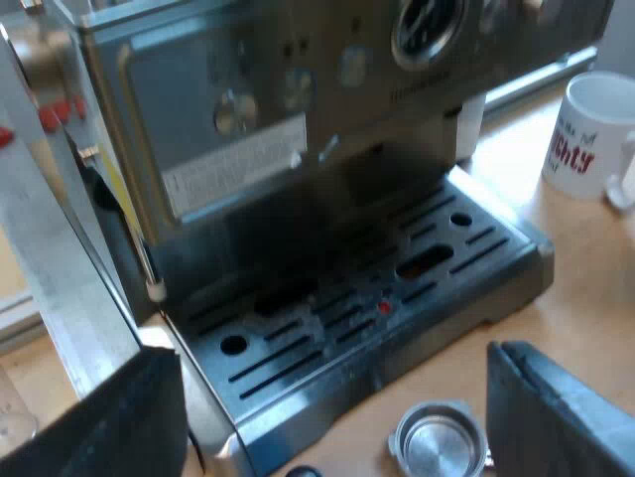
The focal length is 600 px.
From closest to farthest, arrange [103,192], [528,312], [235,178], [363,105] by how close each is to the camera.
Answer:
[235,178] < [363,105] < [103,192] < [528,312]

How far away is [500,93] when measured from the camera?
0.703m

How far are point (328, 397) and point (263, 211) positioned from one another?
14.5 cm

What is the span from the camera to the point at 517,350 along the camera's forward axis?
0.362 feet

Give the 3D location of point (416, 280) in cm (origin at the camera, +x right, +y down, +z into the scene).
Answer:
(7.1, 2.1, 47.2)

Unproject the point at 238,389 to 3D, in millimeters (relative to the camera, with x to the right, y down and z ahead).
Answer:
(-59, 92, 409)

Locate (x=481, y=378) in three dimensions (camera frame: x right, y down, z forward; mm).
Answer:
(123, 98, 478)

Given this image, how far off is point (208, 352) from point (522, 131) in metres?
0.459

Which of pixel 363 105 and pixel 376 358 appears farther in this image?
pixel 376 358

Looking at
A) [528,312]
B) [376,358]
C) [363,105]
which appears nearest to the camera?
[363,105]

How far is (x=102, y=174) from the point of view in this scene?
28.9 centimetres

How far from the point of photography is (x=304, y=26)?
0.785 feet

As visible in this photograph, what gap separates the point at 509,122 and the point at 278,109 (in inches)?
20.35

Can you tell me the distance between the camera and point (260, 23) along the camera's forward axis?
227 millimetres

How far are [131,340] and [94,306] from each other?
1.86 inches

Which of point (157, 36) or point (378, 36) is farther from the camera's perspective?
point (378, 36)

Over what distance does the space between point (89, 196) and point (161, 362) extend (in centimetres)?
29.7

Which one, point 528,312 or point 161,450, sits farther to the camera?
point 528,312

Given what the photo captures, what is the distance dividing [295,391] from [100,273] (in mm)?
195

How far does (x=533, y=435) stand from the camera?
10.0 centimetres

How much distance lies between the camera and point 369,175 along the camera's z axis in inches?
19.85

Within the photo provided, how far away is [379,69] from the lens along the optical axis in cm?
27.8

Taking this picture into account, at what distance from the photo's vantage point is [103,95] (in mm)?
211
